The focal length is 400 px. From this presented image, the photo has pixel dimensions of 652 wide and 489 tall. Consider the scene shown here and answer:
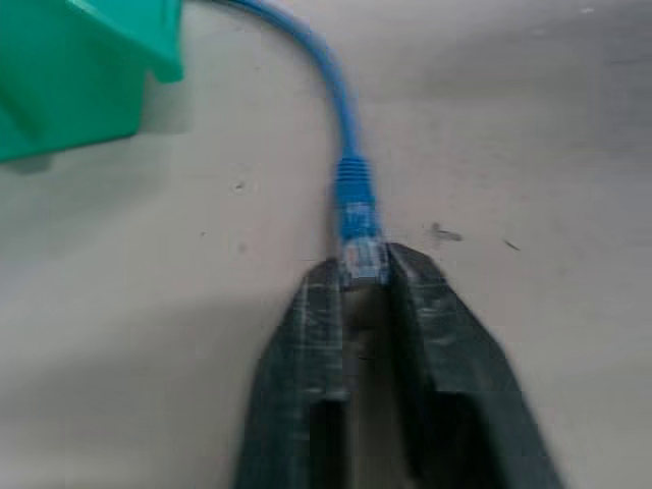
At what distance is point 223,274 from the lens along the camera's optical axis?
105mm

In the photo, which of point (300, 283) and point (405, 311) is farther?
point (300, 283)

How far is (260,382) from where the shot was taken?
6.2 cm

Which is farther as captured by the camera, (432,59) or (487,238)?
(432,59)

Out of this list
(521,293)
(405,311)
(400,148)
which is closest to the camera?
(405,311)

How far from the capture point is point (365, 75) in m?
0.135

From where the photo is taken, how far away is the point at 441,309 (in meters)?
0.071

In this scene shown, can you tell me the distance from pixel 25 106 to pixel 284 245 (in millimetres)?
91

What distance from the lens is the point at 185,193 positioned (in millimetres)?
122

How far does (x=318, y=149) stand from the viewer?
0.122 m

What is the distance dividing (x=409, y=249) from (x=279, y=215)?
1.49 inches

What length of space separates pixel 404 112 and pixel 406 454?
9.7cm

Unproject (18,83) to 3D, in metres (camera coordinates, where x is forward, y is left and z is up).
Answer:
(0.112, 0.087, 0.046)

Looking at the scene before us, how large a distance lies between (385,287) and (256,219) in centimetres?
4.2

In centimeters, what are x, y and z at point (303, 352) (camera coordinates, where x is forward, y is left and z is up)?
(6.4, 0.4, -1.7)

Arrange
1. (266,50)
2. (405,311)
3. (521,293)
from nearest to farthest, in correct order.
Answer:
(405,311), (521,293), (266,50)

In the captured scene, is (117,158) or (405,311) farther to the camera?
(117,158)

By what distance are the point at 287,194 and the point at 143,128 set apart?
6.3 cm

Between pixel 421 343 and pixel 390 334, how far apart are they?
0.023 m

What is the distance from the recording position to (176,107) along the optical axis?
0.462 ft

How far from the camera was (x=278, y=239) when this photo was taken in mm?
108

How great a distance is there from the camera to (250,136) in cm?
12.9

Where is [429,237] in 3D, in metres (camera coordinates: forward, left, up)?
(0.104, -0.026, 0.002)
